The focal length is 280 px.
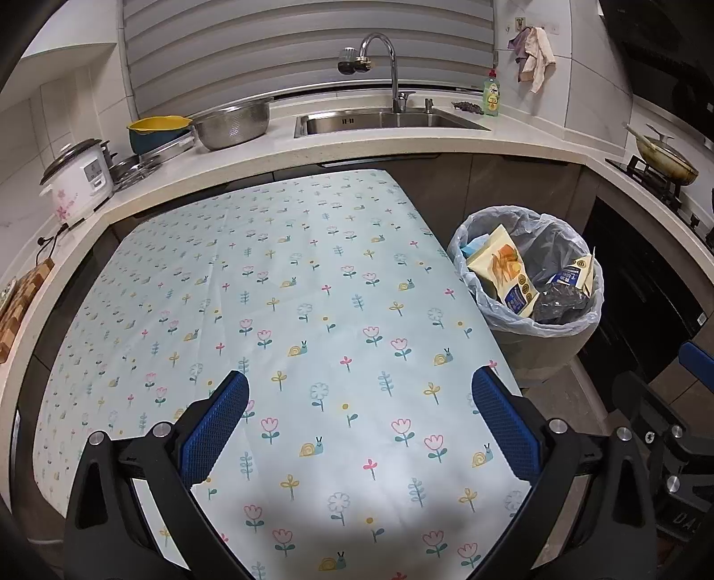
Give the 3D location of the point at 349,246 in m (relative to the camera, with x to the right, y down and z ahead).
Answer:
(-0.012, -0.057, 0.365)

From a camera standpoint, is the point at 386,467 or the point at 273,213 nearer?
the point at 386,467

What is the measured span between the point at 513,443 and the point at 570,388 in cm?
121.4

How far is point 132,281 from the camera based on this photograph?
366 mm

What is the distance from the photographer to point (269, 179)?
1.891 ft

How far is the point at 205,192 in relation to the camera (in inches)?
21.66

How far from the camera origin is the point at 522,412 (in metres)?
0.07

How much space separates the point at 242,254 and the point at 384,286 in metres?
0.22

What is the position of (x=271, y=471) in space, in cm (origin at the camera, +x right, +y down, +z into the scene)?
(-6.8, 14.2, 17.3)

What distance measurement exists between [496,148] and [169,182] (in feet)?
2.75

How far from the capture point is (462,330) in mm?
256

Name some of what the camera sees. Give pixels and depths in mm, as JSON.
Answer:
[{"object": "bare flowered counter", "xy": [277, 286], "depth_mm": 322}]

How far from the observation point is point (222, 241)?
1.343 ft

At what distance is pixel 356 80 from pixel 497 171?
2.336 feet

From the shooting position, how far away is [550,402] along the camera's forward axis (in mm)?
837

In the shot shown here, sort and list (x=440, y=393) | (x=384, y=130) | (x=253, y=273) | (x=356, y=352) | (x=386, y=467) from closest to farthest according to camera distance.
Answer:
(x=386, y=467) < (x=440, y=393) < (x=356, y=352) < (x=253, y=273) < (x=384, y=130)

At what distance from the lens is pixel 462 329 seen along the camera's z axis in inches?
10.14

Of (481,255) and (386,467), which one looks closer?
(386,467)
